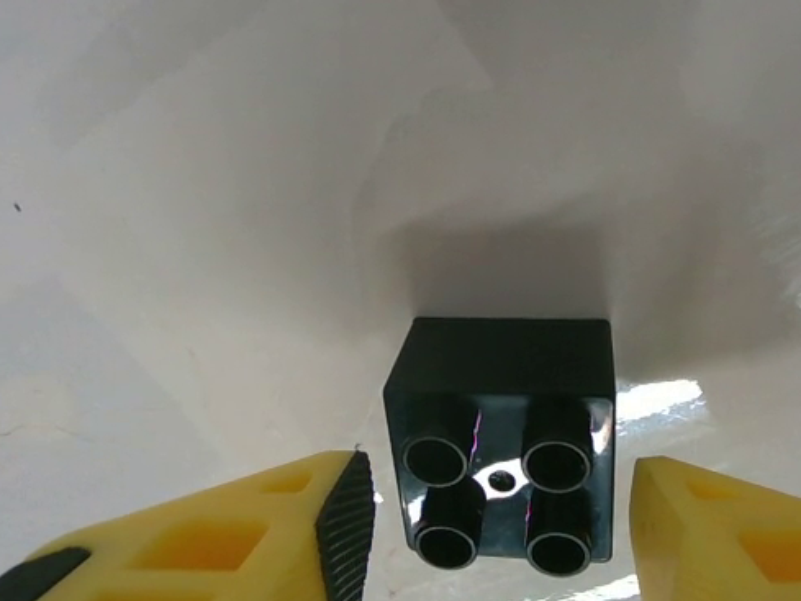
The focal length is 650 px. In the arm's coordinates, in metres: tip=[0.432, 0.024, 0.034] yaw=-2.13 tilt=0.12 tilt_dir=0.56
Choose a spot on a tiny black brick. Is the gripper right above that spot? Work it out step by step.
Tiny black brick: pixel (505, 433)
Where the gripper would land: (502, 482)
Offset right in the picture ≈ 0.001 m
Offset up in the picture ≈ 0.012 m
Picture right, in the arm's axes = (cos(yaw), sin(yaw)) = (cos(-2.13), sin(-2.13)) = (-0.531, -0.848)
Picture up, in the arm's axes = (-sin(yaw), cos(yaw)) = (0.848, -0.531)
Move = offset right × picture right + offset up × picture up = 0.001 × (-0.531, -0.848) + 0.012 × (0.848, -0.531) = (0.010, -0.007) m
Target = tip + move = (0.432, 0.024) + (0.010, -0.007) = (0.442, 0.017) m
Length of the move = √(0.010² + (-0.007)²) = 0.012 m
Lined up (within 0.02 m)? 0.012 < 0.02, so yes
